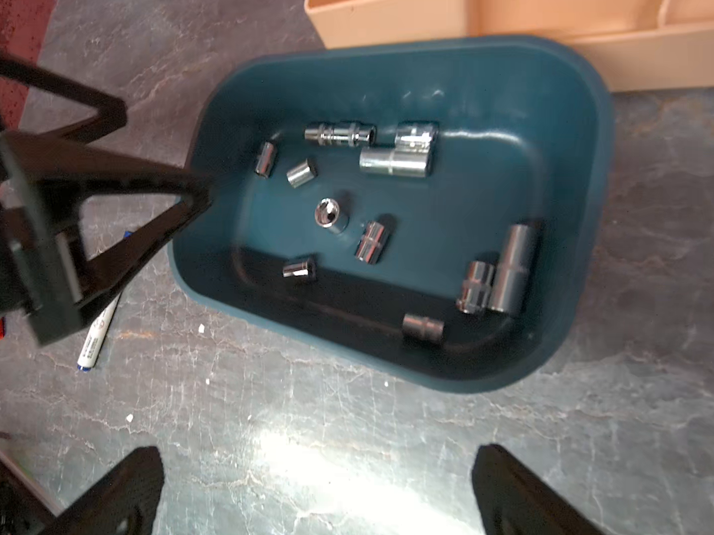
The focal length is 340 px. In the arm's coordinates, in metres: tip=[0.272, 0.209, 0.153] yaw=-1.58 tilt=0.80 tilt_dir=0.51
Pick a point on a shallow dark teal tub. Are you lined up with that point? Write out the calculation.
Shallow dark teal tub: at (513, 96)
Where the gripper would land if lowered straight down: (412, 403)
Error right in the image ≈ 0.072 m
Error up in the image ≈ 0.162 m
Image right, in the arm's axes = (cos(yaw), sin(yaw)) = (cos(-1.58), sin(-1.58)) = (-0.009, -1.000)
Image up, in the arm's axes = (-sin(yaw), cos(yaw)) = (1.000, -0.009)
Move = error right * image right + error up * image up = 0.072 * (-0.009, -1.000) + 0.162 * (1.000, -0.009) = (0.161, -0.073) m
New position = tip + move = (0.272, 0.209) + (0.161, -0.073) = (0.433, 0.136) m
Distance to move = sqrt(0.161^2 + (-0.073)^2) = 0.177 m
Lined up (within 0.02 m)? 0.177 >= 0.02, so no
